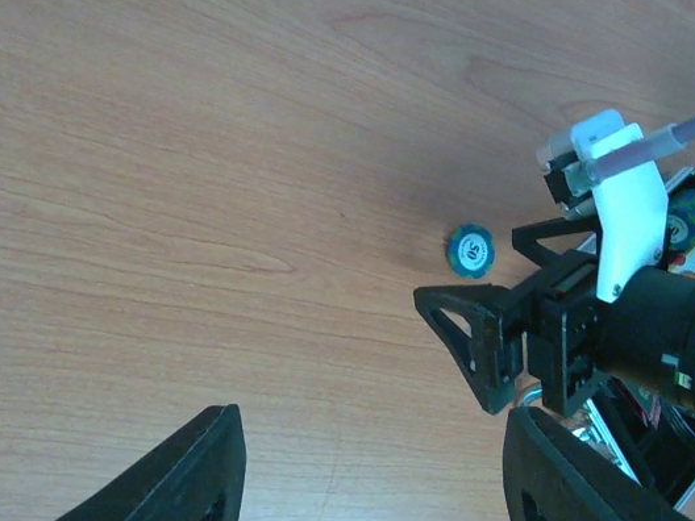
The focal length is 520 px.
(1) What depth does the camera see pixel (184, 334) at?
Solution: 298 mm.
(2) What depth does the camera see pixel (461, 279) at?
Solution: 364 mm.
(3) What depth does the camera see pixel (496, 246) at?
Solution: 376 mm.
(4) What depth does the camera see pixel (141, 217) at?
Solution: 293 mm.
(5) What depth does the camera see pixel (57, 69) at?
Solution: 282 mm.
